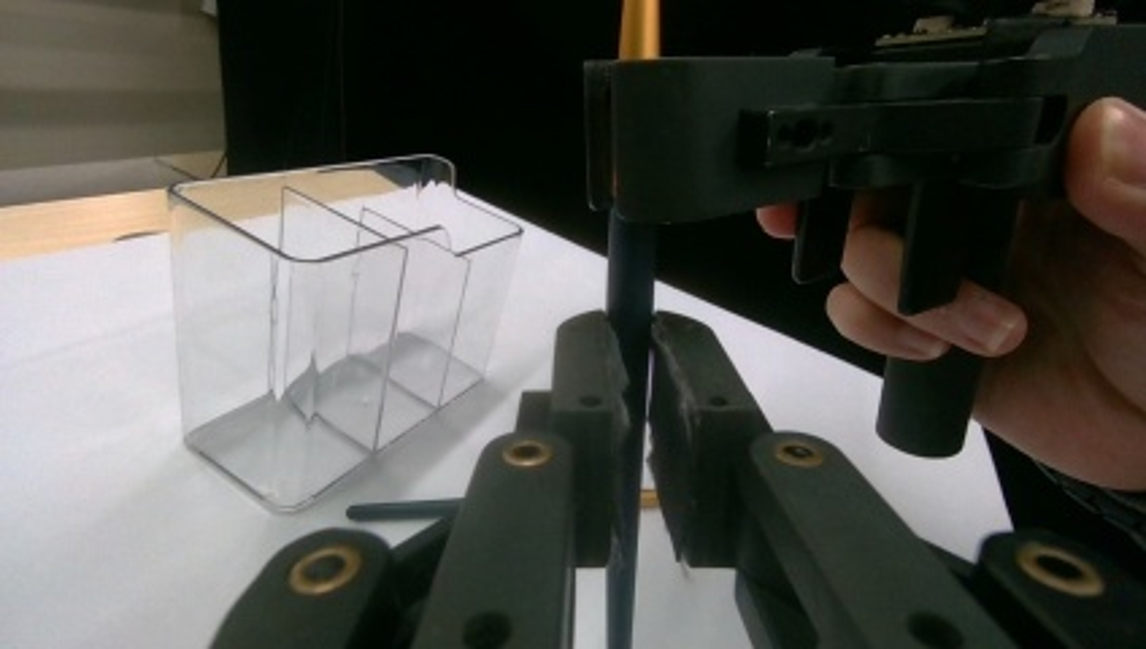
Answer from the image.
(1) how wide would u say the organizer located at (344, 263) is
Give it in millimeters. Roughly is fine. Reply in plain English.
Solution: I'd estimate 127 millimetres.
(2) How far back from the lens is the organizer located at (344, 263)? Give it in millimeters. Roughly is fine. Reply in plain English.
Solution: Depth: 173 millimetres.
